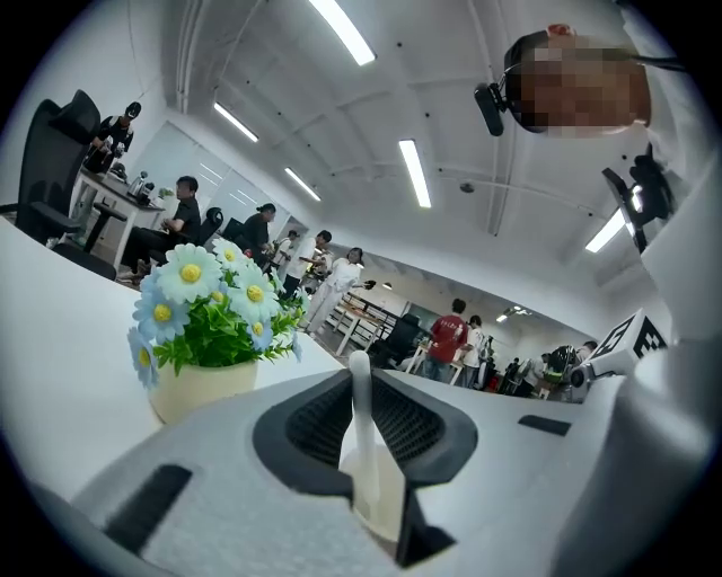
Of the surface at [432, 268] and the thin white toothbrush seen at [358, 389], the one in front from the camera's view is the thin white toothbrush seen at [358, 389].
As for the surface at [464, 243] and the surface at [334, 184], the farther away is the surface at [334, 184].
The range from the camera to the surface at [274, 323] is 0.14 metres.
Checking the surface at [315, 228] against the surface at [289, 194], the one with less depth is the surface at [289, 194].
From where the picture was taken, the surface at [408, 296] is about 4.70 metres away.
